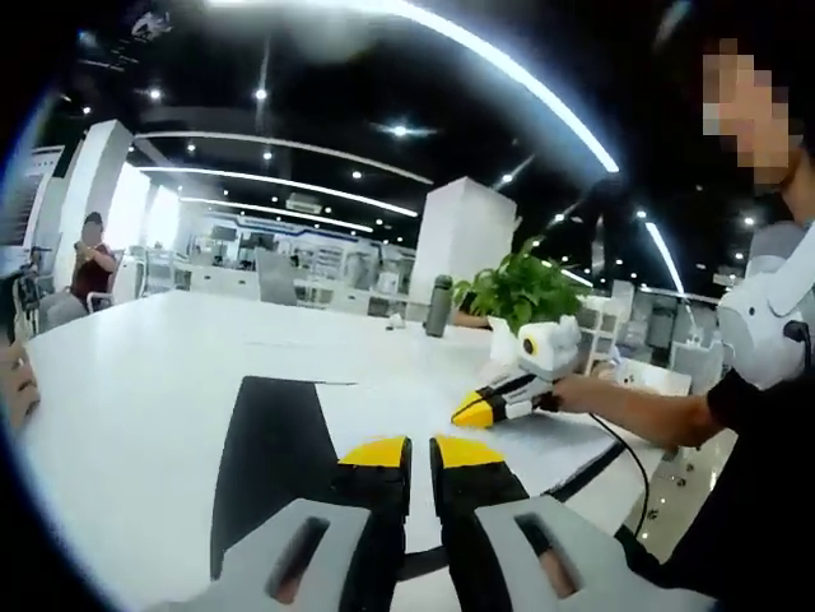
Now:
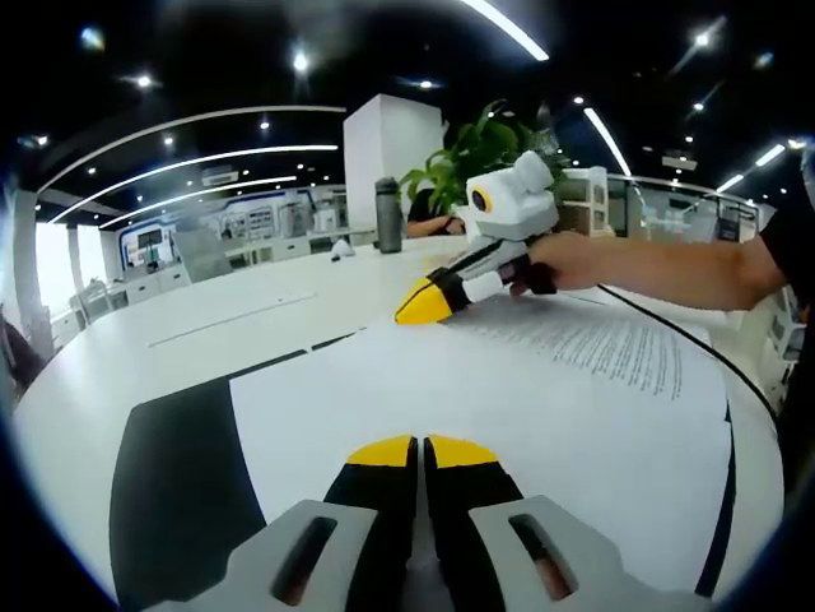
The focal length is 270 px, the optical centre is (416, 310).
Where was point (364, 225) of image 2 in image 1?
[422, 298]
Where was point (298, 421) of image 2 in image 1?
[354, 410]
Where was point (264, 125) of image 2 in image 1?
[356, 174]
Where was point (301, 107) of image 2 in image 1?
[393, 169]
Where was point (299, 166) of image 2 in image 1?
[378, 221]
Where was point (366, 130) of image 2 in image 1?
[444, 208]
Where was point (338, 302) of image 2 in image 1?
[384, 364]
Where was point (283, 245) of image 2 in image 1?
[344, 292]
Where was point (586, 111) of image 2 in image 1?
[647, 225]
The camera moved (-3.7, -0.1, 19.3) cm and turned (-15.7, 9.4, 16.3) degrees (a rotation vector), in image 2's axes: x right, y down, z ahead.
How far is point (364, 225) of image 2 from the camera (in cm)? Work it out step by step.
Same point in image 1: (422, 298)
Lens distortion: small
With the camera's turn undone = (422, 298) rotated by (15.7, -9.4, -16.3) degrees = (362, 227)
Parallax in x = 362 - 364 = -2 px, too small to triangulate
Estimated depth ≈ 349.7 cm
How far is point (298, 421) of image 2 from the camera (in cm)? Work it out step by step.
Same point in image 1: (354, 410)
Lens distortion: too large to triangulate
Estimated depth ≈ 13.5 cm
